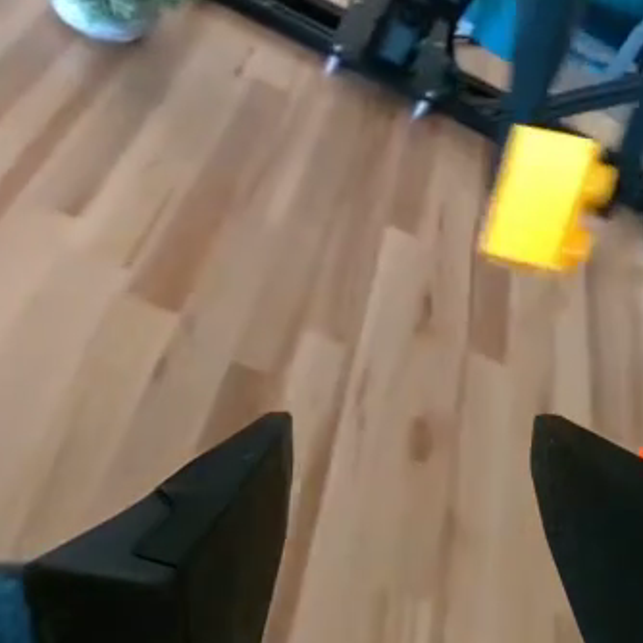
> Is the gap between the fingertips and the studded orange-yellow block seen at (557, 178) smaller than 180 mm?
yep
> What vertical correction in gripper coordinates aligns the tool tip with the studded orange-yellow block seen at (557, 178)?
up 39 mm
